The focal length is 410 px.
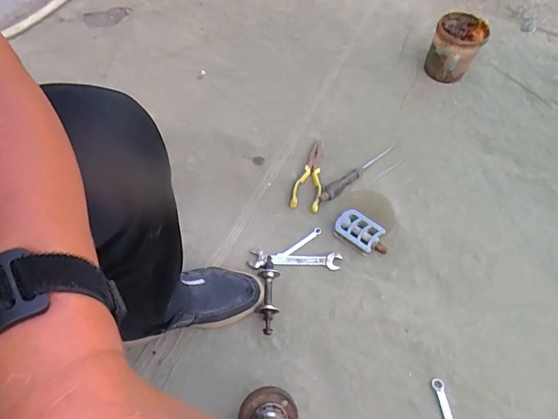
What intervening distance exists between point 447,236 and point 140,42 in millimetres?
967

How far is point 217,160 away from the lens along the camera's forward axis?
0.92 m

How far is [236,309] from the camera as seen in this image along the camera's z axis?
706mm

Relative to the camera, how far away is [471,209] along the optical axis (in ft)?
2.73

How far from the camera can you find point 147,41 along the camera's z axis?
1.17 metres

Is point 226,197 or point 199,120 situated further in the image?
point 199,120

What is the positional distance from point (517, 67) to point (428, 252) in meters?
0.52

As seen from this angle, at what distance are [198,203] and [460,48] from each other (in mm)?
655

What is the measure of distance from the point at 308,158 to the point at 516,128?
1.557ft

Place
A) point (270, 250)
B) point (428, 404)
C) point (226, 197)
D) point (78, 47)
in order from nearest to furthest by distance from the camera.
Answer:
point (428, 404) → point (270, 250) → point (226, 197) → point (78, 47)

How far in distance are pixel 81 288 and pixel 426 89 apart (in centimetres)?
95.8

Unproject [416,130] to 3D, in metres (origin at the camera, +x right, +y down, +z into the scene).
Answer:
(0.308, -0.177, 0.916)

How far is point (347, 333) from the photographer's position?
0.71 metres

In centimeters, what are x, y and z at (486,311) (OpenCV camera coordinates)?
(37.1, 18.4, 73.4)

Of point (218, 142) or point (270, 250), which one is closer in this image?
point (270, 250)

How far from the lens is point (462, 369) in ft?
2.26

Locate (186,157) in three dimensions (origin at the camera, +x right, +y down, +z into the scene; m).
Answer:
(-0.208, -0.117, 0.916)

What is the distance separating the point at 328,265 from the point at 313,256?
0.109 ft

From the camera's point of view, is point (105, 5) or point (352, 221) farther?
point (105, 5)

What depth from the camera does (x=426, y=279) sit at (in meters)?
0.77

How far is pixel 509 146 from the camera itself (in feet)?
2.96

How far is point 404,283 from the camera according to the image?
764mm

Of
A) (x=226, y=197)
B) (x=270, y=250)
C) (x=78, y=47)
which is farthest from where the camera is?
(x=78, y=47)
